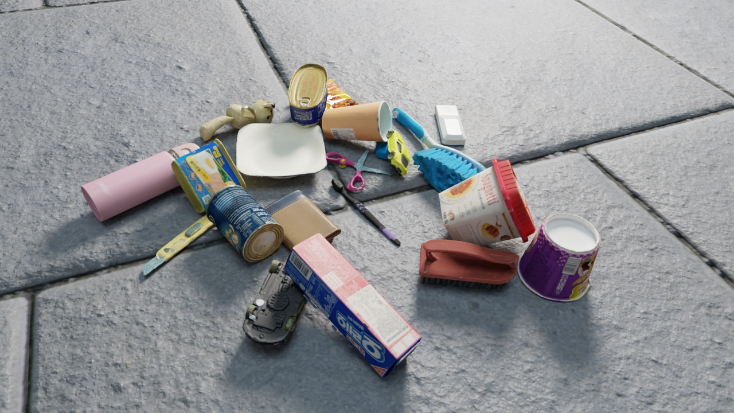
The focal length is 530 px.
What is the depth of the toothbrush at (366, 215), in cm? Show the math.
Edges: (331, 179), (398, 245)
Actual span parallel to the image plane ≈ 16.1 cm
Apparent span = √((398 - 331)² + (245 - 179)²) = 94 px
Depth = focal length × actual span / apparent span = 530 × 16.1 / 94 = 90.8 cm
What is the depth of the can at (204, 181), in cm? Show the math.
Edges: (173, 160), (204, 213)
Actual span parallel to the image plane ≈ 10.5 cm
Apparent span = √((204 - 173)² + (213 - 160)²) = 61 px
Depth = focal length × actual span / apparent span = 530 × 10.5 / 61 = 91.2 cm
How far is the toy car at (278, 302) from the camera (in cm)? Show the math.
Edges: (283, 263), (246, 335)
Actual span parallel to the image plane ≈ 11.4 cm
Apparent span = √((283 - 246)² + (335 - 263)²) = 81 px
Depth = focal length × actual span / apparent span = 530 × 11.4 / 81 = 74.6 cm
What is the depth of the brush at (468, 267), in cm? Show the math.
Edges: (419, 260), (516, 269)
Actual span parallel to the image plane ≈ 14.7 cm
Apparent span = √((516 - 419)² + (269 - 260)²) = 97 px
Depth = focal length × actual span / apparent span = 530 × 14.7 / 97 = 80.3 cm
